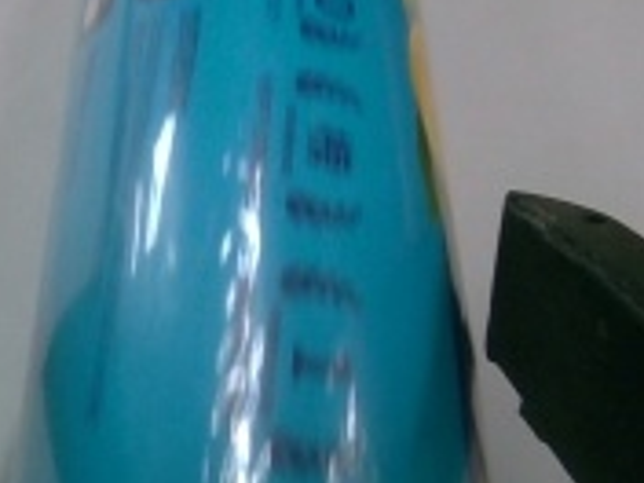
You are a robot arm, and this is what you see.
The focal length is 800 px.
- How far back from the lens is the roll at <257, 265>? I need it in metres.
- 0.077 m
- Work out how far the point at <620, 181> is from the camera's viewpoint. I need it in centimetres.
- 18.8 cm
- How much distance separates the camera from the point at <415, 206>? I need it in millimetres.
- 89 mm
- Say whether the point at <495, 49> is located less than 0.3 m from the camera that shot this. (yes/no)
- yes
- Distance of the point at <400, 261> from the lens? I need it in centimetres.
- 8.4 cm
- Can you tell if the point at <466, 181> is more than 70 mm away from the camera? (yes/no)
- yes
